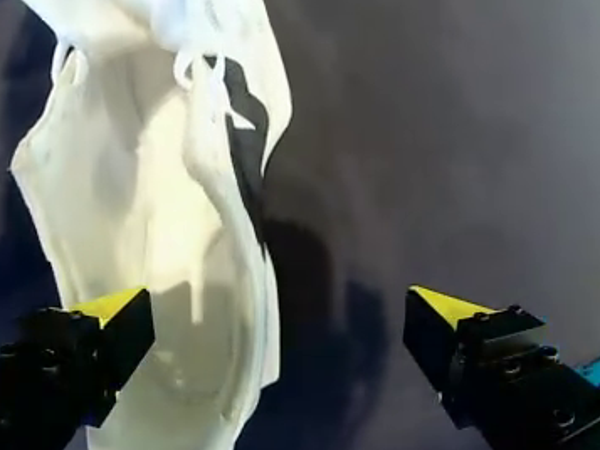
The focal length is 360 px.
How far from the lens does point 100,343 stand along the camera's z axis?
0.242ft

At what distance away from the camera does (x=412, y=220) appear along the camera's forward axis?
0.691ft

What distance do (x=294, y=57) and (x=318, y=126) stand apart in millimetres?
49

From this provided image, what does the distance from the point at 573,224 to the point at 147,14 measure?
31.3 cm

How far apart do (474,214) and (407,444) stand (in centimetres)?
16.6

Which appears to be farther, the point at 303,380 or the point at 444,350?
the point at 303,380

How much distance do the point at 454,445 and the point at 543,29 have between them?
0.35 m

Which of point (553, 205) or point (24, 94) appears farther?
point (553, 205)

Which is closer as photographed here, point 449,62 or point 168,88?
point 168,88

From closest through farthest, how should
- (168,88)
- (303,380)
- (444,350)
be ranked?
(444,350) < (168,88) < (303,380)

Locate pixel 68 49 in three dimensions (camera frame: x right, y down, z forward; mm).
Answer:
(-85, -61, 97)

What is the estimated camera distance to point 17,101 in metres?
0.19

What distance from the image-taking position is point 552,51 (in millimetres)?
226

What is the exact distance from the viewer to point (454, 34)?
217 millimetres

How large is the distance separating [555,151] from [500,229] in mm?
86

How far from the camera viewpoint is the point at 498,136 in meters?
0.22

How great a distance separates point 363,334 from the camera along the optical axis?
207 millimetres

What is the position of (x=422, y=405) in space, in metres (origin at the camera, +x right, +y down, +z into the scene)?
(0.083, 0.126, 0.209)

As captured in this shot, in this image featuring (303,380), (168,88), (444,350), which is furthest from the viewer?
(303,380)

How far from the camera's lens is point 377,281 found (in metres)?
0.21

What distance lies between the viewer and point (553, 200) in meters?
0.22

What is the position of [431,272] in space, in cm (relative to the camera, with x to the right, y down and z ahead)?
(8.2, 3.2, 21.1)

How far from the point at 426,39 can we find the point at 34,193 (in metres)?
0.25
